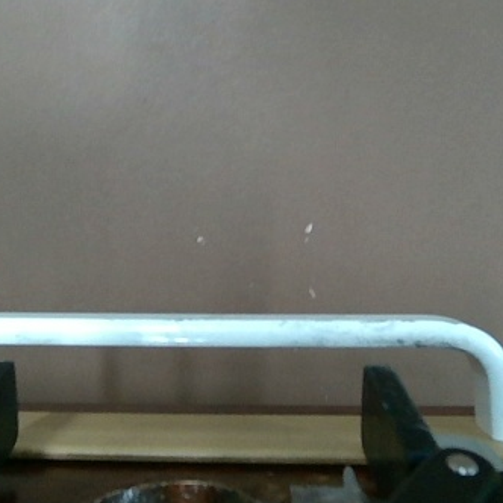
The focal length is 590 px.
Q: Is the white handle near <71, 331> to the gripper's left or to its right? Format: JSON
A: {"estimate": "left"}
